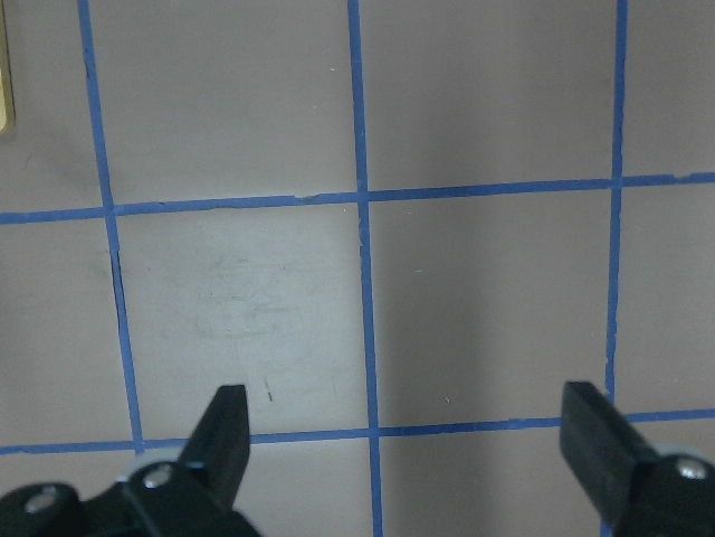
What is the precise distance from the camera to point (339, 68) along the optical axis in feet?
1.554

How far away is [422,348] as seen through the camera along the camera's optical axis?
0.518 meters

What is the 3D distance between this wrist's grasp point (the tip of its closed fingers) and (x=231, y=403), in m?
0.053

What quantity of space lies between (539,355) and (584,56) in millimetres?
284

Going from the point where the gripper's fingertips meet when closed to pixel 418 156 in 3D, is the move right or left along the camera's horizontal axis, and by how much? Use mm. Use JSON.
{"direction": "right", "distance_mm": 37}

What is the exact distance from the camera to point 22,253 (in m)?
0.498

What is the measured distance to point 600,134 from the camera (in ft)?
1.595

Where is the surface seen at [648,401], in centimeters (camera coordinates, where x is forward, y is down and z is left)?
(53.0, 13.6, -28.7)

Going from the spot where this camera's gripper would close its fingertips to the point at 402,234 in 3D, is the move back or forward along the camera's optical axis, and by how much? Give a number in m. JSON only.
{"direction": "forward", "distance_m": 0.340}

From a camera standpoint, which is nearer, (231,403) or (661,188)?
(231,403)

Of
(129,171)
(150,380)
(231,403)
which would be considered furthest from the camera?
(150,380)

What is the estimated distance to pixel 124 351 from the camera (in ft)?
1.692

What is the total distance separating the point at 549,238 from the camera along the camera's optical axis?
0.502 metres

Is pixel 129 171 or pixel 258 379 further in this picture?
pixel 258 379

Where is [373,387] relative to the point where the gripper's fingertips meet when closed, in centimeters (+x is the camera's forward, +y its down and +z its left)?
(36.5, 8.2, 0.4)

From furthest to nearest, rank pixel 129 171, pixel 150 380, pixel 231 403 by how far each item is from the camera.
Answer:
pixel 150 380, pixel 129 171, pixel 231 403

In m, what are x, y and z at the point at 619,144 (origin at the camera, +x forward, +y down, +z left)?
(0.488, -0.114, -0.236)

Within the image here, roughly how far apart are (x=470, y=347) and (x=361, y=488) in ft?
0.613

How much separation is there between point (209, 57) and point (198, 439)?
43.5 centimetres

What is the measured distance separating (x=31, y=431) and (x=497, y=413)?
47.3 cm

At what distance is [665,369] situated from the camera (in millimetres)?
525

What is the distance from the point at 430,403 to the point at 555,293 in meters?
0.165

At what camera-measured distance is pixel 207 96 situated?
477mm

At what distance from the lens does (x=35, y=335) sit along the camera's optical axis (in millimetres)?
512

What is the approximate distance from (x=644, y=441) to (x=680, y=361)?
489 millimetres

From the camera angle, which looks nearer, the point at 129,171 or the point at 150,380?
the point at 129,171

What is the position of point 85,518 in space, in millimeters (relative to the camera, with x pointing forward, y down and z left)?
(96, 46, 52)
